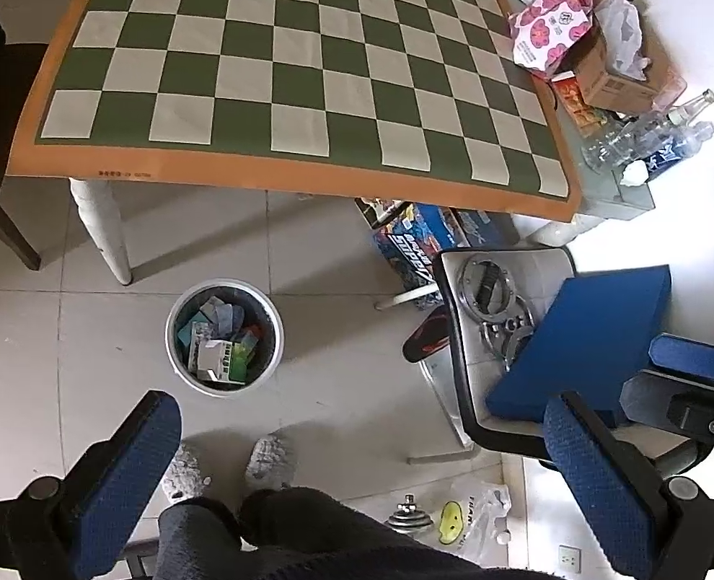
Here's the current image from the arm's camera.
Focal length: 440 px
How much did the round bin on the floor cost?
I can't tell the bin's price from the photo.

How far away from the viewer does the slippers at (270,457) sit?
~101.0 cm

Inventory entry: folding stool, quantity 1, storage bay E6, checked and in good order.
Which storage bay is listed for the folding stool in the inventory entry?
Bay E6

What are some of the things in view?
Table, trash bin, chair, fuzzy slippers, bottles, cardboard box

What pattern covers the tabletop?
Green and cream checks

